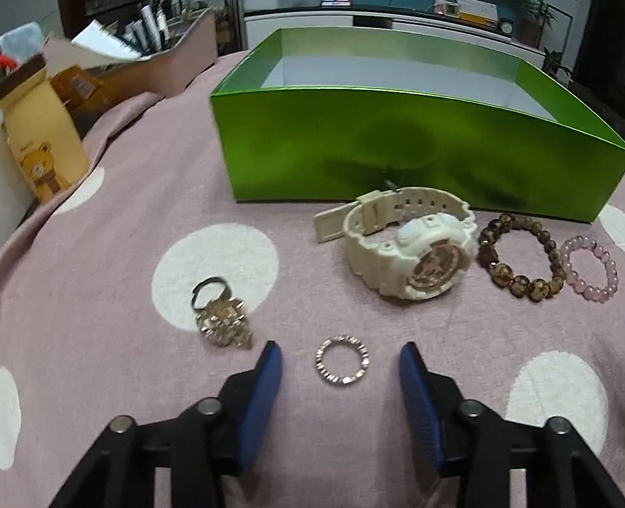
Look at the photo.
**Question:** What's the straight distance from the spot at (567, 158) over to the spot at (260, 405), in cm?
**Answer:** It comes to 20.8 cm.

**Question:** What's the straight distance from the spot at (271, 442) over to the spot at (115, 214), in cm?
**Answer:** It comes to 18.9 cm.

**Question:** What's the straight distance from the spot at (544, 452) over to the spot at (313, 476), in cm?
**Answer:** It comes to 8.2 cm.

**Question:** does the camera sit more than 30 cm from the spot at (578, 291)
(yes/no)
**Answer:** no

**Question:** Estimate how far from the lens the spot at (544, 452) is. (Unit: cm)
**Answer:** Approximately 5.0 cm.

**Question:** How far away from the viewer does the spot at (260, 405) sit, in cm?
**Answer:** It's about 8.8 cm away.

